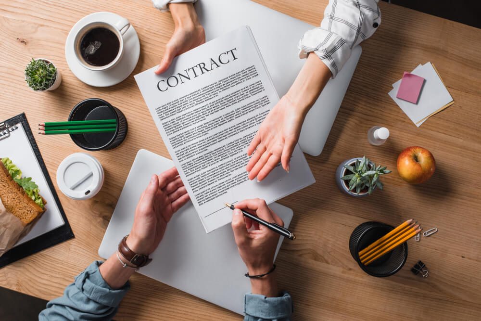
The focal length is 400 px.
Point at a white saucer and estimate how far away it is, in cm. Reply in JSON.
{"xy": [113, 71], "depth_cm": 72.6}
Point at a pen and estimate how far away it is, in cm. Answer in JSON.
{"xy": [266, 224], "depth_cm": 66.1}
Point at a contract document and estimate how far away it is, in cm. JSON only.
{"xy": [218, 124], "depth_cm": 67.0}
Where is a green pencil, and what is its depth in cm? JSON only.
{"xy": [82, 127], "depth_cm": 68.1}
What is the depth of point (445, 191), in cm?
74.0
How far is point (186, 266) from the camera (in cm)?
72.7
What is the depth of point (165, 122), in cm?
66.6
